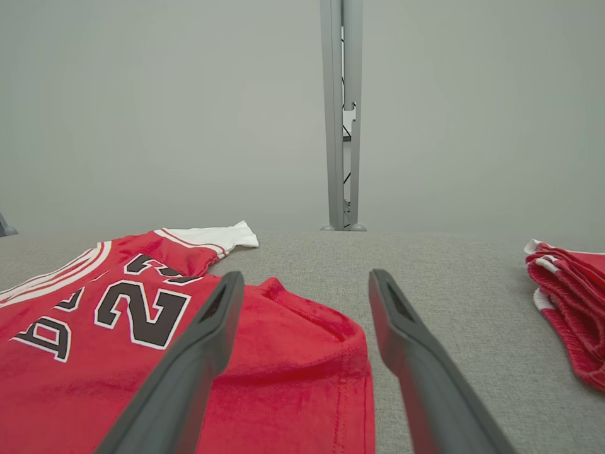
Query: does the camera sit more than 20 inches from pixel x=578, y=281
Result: no
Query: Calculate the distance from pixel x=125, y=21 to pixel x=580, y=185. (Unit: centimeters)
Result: 95 centimeters
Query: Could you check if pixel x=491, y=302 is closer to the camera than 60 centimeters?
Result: yes
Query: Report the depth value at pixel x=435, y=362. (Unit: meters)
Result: 0.07 meters
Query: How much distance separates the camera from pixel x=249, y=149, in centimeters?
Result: 69 centimeters
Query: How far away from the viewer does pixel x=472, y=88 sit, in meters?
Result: 0.58 meters
